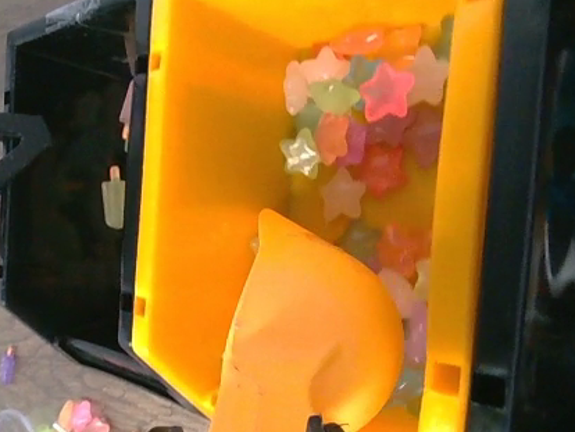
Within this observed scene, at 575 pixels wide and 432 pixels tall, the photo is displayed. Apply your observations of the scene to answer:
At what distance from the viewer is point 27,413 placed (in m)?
0.399

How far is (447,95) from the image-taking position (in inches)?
5.16

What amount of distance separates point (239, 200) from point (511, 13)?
12.4 cm

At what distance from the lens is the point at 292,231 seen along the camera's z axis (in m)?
0.173

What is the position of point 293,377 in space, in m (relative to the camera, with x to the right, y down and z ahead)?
(0.001, 0.036, 0.119)

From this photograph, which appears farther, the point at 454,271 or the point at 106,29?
the point at 106,29

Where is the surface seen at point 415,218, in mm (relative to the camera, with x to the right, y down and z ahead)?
(48, 1, 209)

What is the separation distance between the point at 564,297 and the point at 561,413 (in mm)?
33

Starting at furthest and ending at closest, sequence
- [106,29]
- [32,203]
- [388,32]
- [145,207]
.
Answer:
[32,203], [106,29], [388,32], [145,207]

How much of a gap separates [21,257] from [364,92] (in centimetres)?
18.6

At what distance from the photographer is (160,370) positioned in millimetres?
192

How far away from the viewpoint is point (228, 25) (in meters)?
0.210

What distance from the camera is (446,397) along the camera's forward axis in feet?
0.409

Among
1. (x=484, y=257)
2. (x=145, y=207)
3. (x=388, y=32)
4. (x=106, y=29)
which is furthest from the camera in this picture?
(x=106, y=29)

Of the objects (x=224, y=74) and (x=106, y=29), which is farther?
(x=106, y=29)

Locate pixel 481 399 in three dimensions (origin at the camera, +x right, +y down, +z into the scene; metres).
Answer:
(0.042, 0.040, 0.120)

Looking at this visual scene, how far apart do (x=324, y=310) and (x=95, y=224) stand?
0.618 ft

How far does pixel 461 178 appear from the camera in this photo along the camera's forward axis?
0.127 m

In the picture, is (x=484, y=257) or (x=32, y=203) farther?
(x=32, y=203)

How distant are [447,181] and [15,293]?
22.6 centimetres

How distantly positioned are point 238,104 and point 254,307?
105 mm

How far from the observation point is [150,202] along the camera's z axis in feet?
0.629

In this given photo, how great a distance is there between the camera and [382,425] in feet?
0.569
